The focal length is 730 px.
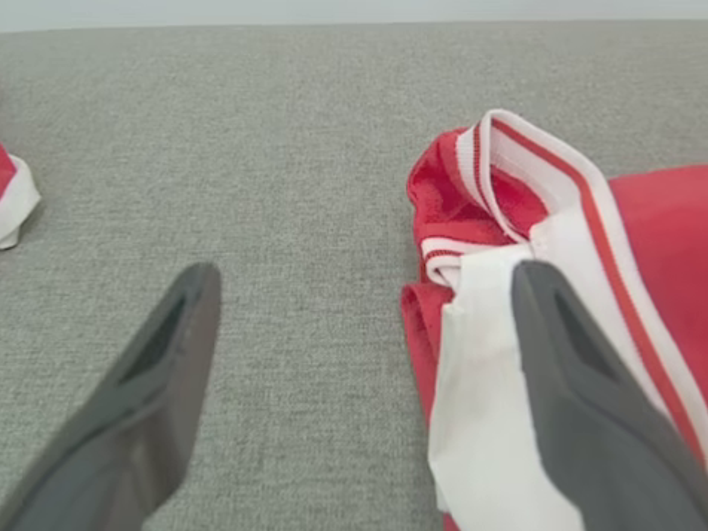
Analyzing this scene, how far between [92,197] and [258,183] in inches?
2.48

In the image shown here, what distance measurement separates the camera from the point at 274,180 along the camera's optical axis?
0.911 ft

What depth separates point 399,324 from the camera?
0.22 metres

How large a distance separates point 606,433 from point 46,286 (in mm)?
205

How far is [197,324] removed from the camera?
0.306ft

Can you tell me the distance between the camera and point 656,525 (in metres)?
0.07

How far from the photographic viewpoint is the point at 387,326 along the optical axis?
8.60 inches

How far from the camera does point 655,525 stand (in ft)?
0.23

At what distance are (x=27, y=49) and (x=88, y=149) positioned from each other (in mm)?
147

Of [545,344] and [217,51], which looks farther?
[217,51]

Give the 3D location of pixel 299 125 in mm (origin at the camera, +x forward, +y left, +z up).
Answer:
(312, 23, 60)

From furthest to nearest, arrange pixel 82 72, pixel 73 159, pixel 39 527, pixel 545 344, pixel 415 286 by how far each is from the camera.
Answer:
pixel 82 72 → pixel 73 159 → pixel 415 286 → pixel 545 344 → pixel 39 527

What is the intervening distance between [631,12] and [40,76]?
470 millimetres

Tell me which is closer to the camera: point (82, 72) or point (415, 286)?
point (415, 286)

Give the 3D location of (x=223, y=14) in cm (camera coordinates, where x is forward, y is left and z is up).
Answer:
(60.6, 10.9, 21.2)

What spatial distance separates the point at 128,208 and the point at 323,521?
145mm

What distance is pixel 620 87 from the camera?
1.092 feet

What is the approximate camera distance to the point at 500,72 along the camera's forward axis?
352mm

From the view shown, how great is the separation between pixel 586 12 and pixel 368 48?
30.0 centimetres

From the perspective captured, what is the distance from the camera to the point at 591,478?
80 millimetres

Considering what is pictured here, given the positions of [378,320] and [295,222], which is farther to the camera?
[295,222]

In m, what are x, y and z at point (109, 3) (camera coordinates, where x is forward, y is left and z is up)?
(0.603, 0.204, 0.220)

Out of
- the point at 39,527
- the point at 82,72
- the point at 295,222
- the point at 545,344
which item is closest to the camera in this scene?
the point at 39,527
